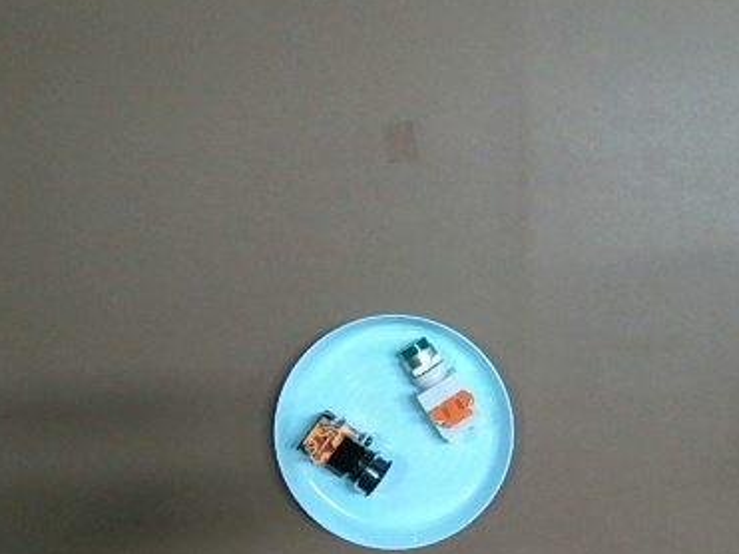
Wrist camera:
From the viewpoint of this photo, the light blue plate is 24.1 inches away.
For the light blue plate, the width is 7.3 inches.
